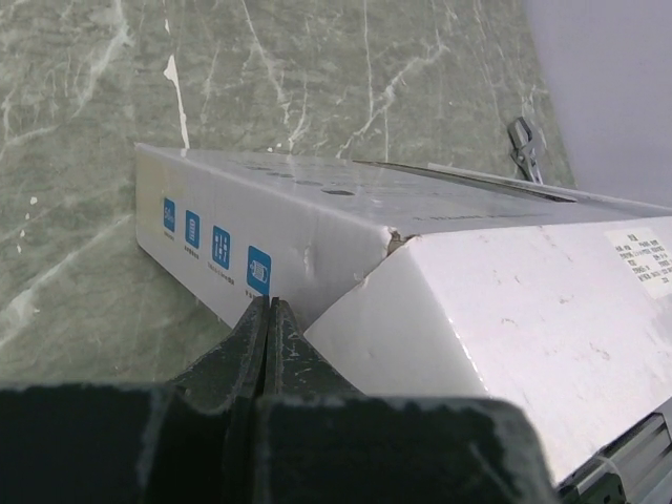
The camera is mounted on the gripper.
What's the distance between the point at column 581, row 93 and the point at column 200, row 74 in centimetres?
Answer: 63.0cm.
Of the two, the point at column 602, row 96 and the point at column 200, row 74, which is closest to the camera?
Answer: The point at column 200, row 74.
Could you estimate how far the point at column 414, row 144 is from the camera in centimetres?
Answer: 47.6cm.
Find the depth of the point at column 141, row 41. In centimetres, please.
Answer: 30.7cm.
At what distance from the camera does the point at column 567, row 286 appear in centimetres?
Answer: 14.2cm.
